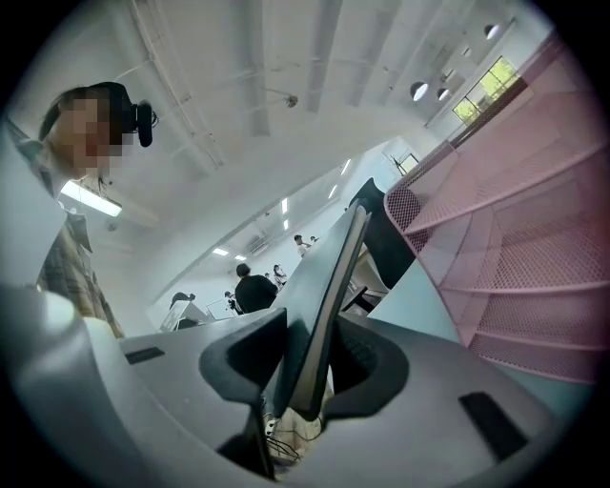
Question: the depth at pixel (327, 288)?
Answer: about 0.09 meters

Question: Distance of pixel (318, 129) from the lens?
Answer: about 2.86 meters

Question: If I'm looking through this camera, how far away is pixel (209, 212)?
Answer: about 2.30 meters

Question: depth of pixel (306, 162)
Answer: about 2.79 meters

Question: Pixel (432, 309) closer than pixel (194, 210)?
Answer: yes

Question: Pixel (397, 244) is less than 0.4 meters from camera, true?
Answer: no

